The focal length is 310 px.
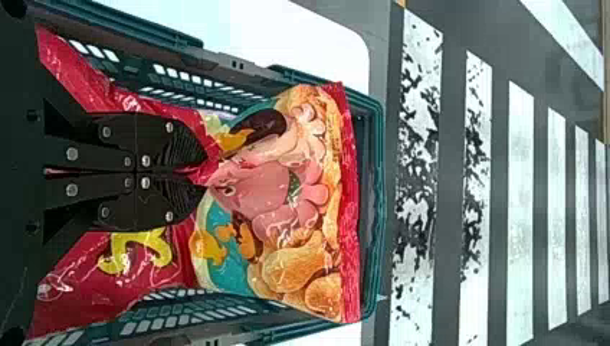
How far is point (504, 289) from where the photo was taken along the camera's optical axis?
2486 mm

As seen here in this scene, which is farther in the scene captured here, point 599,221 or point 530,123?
point 599,221

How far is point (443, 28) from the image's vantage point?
6.857ft

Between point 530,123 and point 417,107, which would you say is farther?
point 530,123

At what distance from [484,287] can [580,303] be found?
2441mm

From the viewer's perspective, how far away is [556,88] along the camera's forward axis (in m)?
3.414

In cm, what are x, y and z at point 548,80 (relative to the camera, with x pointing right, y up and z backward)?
(258.7, 97.1, -327.9)

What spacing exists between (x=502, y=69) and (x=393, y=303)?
2.189 m

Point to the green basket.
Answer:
(376,201)

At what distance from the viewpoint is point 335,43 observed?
1.570ft

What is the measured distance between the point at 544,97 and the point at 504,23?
104.0cm

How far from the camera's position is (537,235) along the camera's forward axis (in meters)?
2.943

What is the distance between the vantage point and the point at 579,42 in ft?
13.137

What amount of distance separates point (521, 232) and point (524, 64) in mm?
1569

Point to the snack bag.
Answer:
(274,195)

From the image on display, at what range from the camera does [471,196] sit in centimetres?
222.4

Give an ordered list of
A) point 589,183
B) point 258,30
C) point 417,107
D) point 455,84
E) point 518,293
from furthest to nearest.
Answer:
point 589,183 > point 518,293 > point 455,84 > point 417,107 > point 258,30

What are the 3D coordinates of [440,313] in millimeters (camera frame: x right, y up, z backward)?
(854, -894, -1950)

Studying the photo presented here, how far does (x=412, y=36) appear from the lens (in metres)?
1.876
